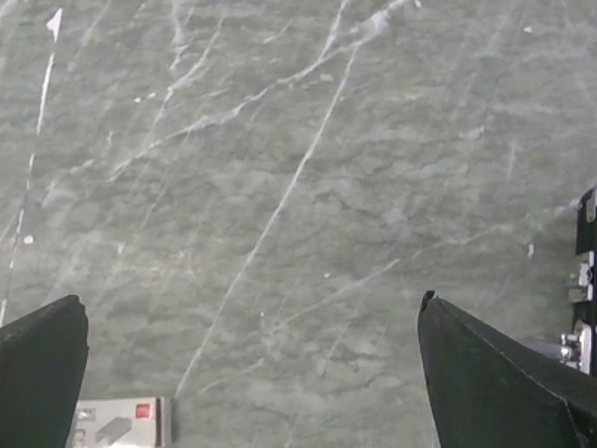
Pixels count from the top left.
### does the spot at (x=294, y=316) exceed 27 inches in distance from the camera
No.

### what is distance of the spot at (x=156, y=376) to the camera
About 14.2 inches.

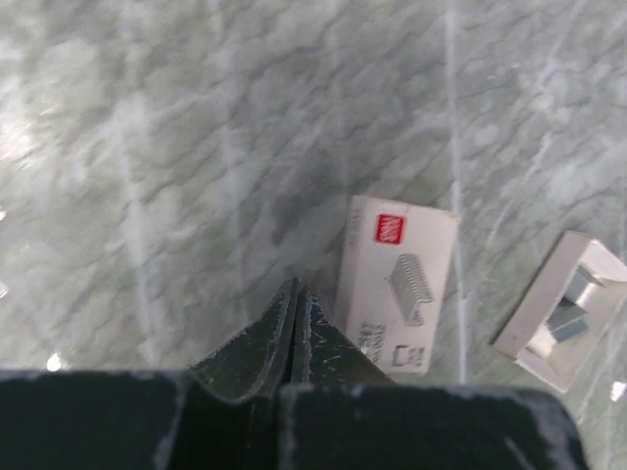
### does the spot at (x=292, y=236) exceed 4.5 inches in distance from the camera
Yes.

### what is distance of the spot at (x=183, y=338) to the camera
About 5.8 inches.

